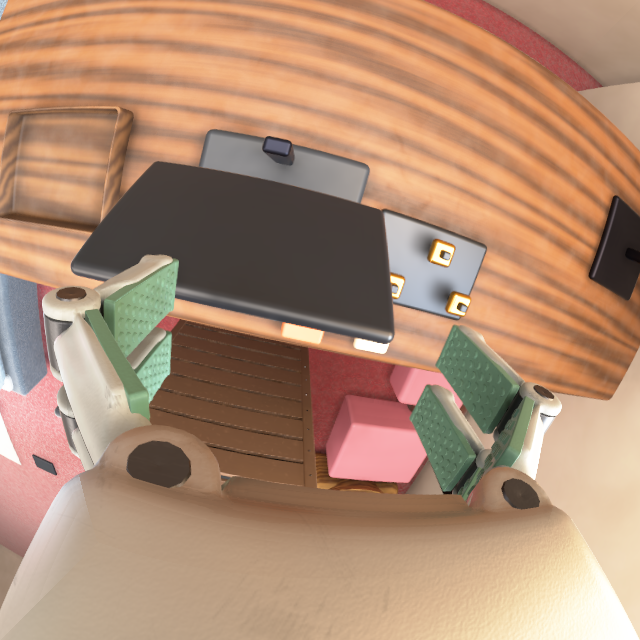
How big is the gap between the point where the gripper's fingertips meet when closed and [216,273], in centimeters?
7.9

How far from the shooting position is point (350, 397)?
1551 mm

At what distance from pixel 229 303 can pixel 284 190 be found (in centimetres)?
11.5

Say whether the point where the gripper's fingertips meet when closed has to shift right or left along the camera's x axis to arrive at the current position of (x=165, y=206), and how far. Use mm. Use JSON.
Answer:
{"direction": "left", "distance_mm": 99}

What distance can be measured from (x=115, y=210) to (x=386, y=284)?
0.614 ft

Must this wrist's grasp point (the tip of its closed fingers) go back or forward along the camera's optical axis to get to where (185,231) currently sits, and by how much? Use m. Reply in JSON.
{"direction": "forward", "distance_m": 0.058}

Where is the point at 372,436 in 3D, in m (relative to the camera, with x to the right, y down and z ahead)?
(0.236, 0.524, 1.403)

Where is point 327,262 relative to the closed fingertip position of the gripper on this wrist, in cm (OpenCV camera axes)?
(0.9, -4.8, 7.2)

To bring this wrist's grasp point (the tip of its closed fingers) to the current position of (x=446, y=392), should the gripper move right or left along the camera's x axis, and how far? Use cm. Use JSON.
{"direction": "right", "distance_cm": 6.0}

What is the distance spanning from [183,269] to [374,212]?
15.4cm

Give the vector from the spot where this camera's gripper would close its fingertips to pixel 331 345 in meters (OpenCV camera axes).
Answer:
(0.023, 0.027, 0.381)

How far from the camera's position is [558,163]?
40.2cm

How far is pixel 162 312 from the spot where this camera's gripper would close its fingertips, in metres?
0.057

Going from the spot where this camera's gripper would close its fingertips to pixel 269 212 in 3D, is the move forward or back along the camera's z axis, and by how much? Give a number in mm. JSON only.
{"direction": "forward", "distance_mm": 88}

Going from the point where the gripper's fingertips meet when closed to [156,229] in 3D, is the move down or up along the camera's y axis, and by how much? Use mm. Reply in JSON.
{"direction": "up", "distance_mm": 69}

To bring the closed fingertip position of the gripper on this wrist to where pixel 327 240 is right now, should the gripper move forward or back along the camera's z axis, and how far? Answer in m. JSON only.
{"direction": "forward", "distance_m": 0.085}

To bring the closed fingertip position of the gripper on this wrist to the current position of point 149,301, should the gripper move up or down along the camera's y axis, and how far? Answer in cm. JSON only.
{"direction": "up", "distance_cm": 1.8}

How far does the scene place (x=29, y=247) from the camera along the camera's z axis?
403mm

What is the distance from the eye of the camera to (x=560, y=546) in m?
0.031

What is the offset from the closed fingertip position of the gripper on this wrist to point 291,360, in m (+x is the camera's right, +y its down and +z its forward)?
(-0.093, 0.126, 0.989)
